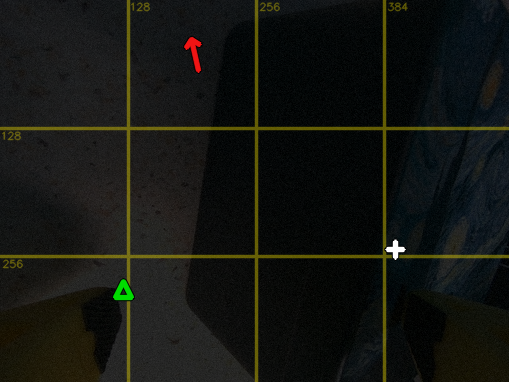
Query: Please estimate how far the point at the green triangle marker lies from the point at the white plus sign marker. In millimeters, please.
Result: 94
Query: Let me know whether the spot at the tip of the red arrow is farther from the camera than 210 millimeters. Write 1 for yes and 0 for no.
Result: 0
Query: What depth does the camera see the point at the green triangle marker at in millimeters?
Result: 113
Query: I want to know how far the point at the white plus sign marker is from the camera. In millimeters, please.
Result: 71
